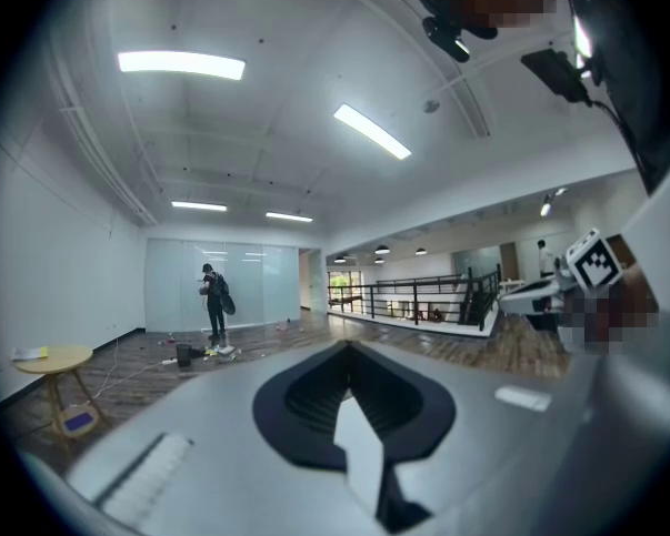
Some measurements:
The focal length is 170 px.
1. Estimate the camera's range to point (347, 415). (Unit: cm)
36.7 centimeters.
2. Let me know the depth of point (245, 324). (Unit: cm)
398.6 centimeters.
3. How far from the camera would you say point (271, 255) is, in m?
4.582 meters.
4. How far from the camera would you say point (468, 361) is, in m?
1.487 meters.
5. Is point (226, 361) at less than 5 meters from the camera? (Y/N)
Y.
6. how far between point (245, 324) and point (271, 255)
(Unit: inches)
78.2 inches.
